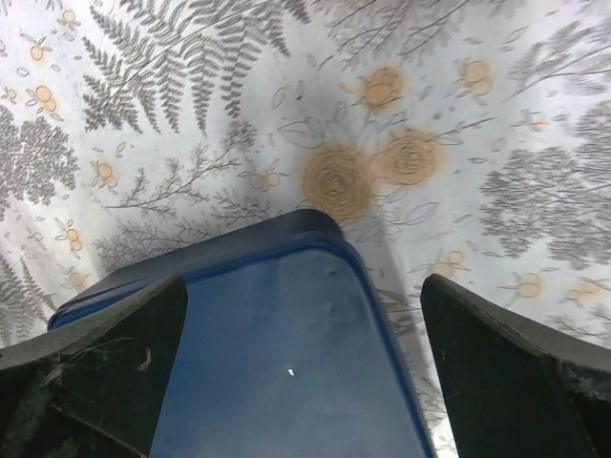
**Q: distance between pixel (24, 382) and pixel (437, 429) (cm)? Just the number.**
27.3

**What's the z-distance of pixel (297, 340) from the camera (cm)? Just the number.**
19.9

**quick check: pixel (287, 256) or pixel (405, 311) closer to cam?**
pixel (287, 256)

